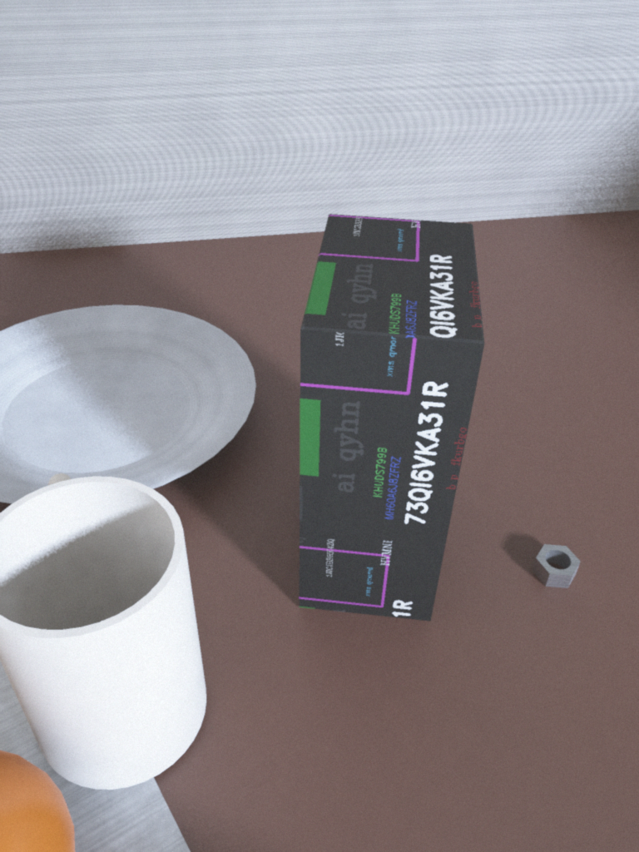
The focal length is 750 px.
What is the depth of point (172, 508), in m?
0.270
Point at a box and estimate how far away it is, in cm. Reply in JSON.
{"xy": [384, 410], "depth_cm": 27.9}
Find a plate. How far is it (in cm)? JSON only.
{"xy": [116, 396], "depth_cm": 48.1}
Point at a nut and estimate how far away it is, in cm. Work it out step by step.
Position in the image: (559, 558)
Opposite edges: (545, 585), (565, 545)
Size in pixels = √((565 − 545)² + (585 − 545)²) = 45 px
Physical size ≈ 2.4 cm
Distance = focal length × physical size / size in pixels = 750 × 2.4 / 45 = 40.0 cm
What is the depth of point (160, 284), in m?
0.600
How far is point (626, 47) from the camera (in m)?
0.626
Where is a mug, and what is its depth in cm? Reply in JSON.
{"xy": [115, 668], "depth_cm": 24.5}
